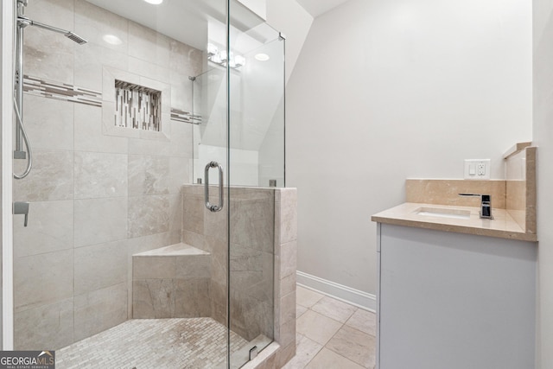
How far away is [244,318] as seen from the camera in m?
1.37

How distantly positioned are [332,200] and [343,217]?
0.18 metres

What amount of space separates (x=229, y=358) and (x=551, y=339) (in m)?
1.27

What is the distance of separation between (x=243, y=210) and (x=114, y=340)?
3.89 feet

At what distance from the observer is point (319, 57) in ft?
7.22

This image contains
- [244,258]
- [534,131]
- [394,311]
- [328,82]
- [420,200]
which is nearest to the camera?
[534,131]

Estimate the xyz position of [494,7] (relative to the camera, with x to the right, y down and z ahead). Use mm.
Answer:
(1319, -1071, 1428)

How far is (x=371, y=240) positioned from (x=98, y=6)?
8.50ft

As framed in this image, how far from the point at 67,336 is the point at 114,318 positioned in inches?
9.5

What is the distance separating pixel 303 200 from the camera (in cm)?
236

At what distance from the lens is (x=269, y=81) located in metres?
1.64

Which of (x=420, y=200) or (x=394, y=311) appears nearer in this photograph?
(x=394, y=311)

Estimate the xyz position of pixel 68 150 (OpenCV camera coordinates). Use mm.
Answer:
(-1345, -218, 1529)

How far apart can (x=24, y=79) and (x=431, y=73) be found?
2.57 meters

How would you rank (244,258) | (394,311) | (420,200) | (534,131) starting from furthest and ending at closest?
(420,200) > (244,258) > (394,311) > (534,131)

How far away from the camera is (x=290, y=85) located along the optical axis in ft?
7.98

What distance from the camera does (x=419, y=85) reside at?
1699 millimetres

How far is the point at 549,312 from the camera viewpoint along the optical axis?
66 cm

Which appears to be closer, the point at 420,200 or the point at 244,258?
the point at 244,258

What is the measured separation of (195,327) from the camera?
1564mm

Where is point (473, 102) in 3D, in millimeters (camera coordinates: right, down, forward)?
(1259, -524, 1507)

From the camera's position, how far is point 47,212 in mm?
1450

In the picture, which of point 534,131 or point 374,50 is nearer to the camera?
point 534,131
